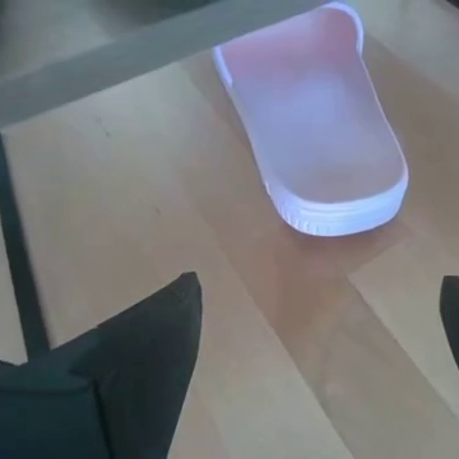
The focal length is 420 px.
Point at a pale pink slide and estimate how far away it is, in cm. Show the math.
Position in the image: (293, 74)
Edge pixels: (254, 152), (380, 104)
Apparent size = sqrt((380 - 254)**2 + (152 - 104)**2) = 135 px
Actual size ~ 8.3 cm
Distance from the camera = focal length * actual size / apparent size = 420 * 8.3 / 135 = 25.8 cm
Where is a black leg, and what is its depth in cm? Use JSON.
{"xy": [32, 323], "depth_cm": 22.0}
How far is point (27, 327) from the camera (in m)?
0.219
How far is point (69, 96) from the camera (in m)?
0.108
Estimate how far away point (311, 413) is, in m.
0.190
